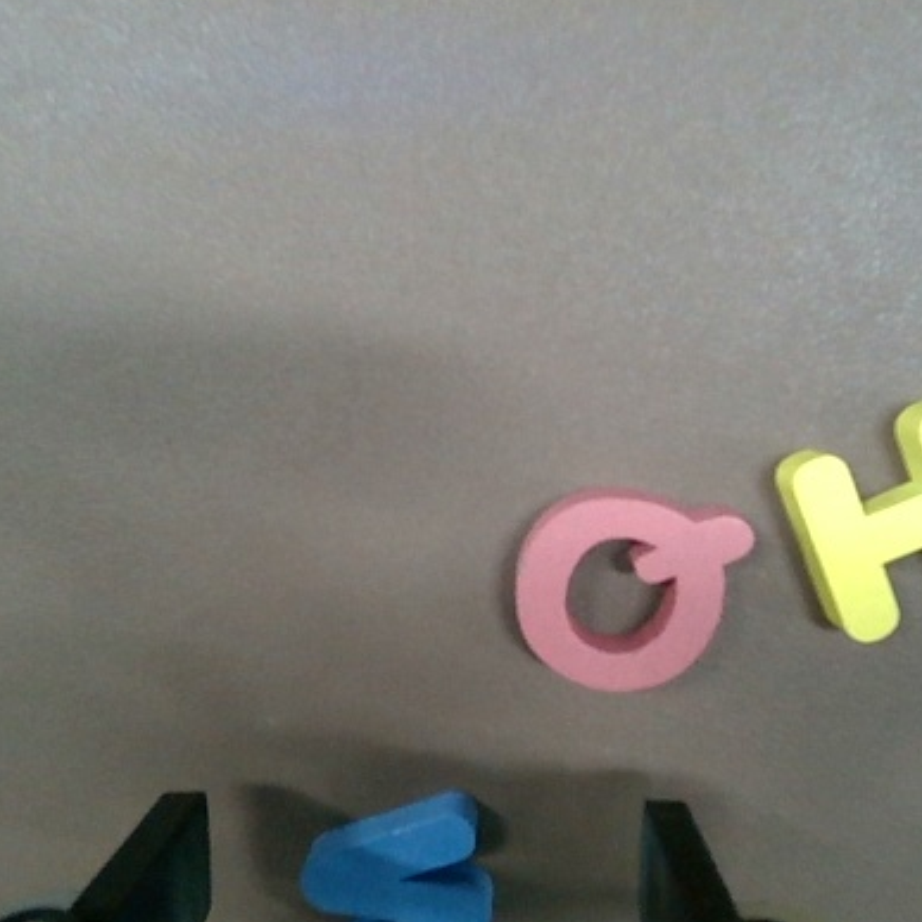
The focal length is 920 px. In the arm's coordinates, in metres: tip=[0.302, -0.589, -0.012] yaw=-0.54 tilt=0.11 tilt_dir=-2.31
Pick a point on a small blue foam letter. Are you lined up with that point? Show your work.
Small blue foam letter: pixel (409, 906)
Spot straight below the gripper: (424, 859)
Error right in the image: about -0.002 m
Error up in the image: about -0.003 m
Image right, in the arm's axes = (cos(yaw), sin(yaw)) = (cos(-0.54), sin(-0.54)) = (0.858, -0.514)
Image up, in the arm's axes = (-sin(yaw), cos(yaw)) = (0.514, 0.858)
Move = error right * image right + error up * image up = -0.002 * (0.858, -0.514) + (-0.003) * (0.514, 0.858) = (-0.003, -0.002) m
Target = tip + move = (0.302, -0.589) + (-0.003, -0.002) = (0.299, -0.591) m
Length of the move = sqrt((-0.003)^2 + (-0.002)^2) = 0.004 m
Lined up (within 0.02 m)? 0.004 < 0.02, so yes
